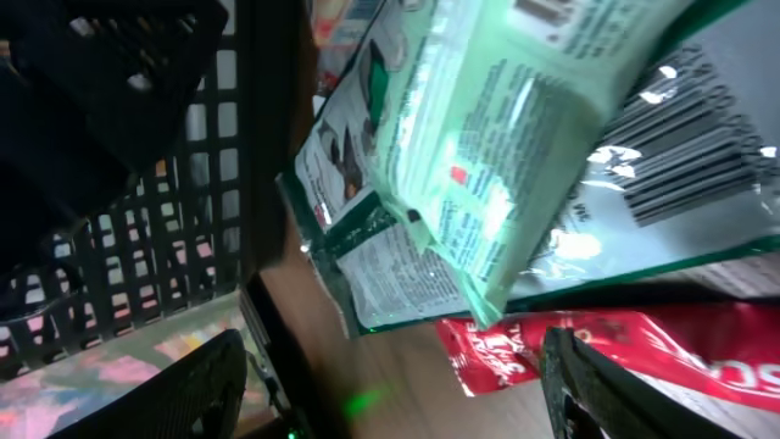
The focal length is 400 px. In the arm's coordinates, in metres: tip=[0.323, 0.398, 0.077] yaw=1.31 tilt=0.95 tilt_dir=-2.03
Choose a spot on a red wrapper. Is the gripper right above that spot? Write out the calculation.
Red wrapper: pixel (705, 346)
Where the gripper would land: (575, 278)
Gap right in the image ≈ 0.041 m
Gap up in the image ≈ -0.003 m
Image right, in the arm's axes = (cos(yaw), sin(yaw)) = (cos(1.31), sin(1.31)) = (0.258, 0.966)
Image up, in the arm's axes = (-sin(yaw), cos(yaw)) = (-0.966, 0.258)
Move = gap right · image right + gap up · image up = 0.041 · (0.258, 0.966) + (-0.003) · (-0.966, 0.258) = (0.013, 0.039) m
Target = tip + move = (0.323, 0.398) + (0.013, 0.039) = (0.336, 0.437) m
Length of the move = √(0.013² + 0.039²) = 0.041 m
Lined up (within 0.02 m)? 0.041 ≥ 0.02, so no
